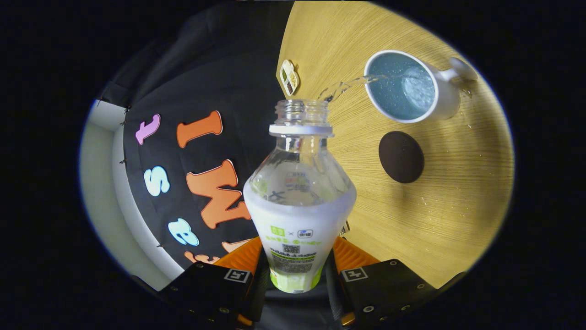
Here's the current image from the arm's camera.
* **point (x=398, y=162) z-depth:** 0.253 meters
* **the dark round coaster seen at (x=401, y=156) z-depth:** 0.242 meters
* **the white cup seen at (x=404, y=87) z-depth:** 0.154 meters
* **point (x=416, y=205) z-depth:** 0.227 meters
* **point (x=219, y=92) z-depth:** 0.653 meters
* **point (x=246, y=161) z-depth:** 0.709 meters
